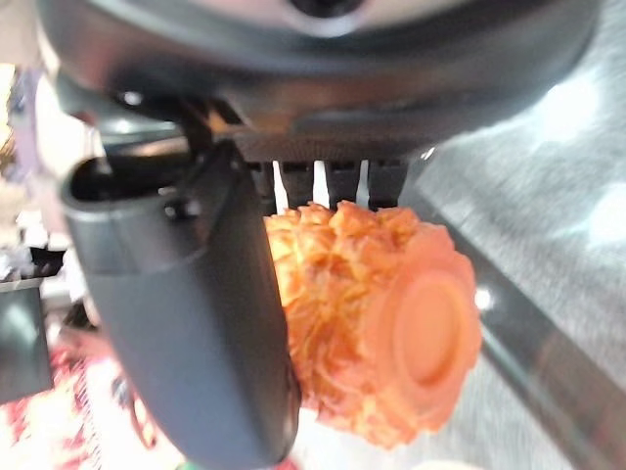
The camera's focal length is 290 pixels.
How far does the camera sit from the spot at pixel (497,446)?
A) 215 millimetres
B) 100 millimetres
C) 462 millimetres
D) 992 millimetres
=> A) 215 millimetres
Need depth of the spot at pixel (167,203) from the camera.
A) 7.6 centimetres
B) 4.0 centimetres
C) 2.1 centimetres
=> B) 4.0 centimetres
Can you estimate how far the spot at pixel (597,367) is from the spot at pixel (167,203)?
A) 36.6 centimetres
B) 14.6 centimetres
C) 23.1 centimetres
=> C) 23.1 centimetres
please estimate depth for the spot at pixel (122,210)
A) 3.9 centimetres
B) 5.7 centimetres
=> A) 3.9 centimetres
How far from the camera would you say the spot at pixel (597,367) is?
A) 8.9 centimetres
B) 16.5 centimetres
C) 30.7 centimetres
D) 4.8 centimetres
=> B) 16.5 centimetres
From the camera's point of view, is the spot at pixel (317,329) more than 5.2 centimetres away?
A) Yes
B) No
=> A) Yes
